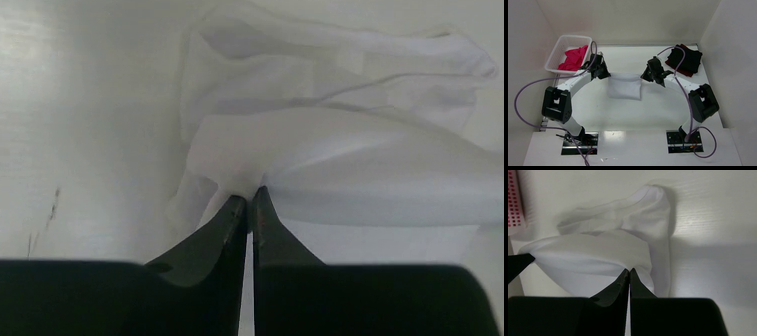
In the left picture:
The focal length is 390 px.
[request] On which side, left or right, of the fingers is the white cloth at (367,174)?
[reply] From what I can see, right.
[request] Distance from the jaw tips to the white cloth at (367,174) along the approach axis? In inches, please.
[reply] Still 1.5in.
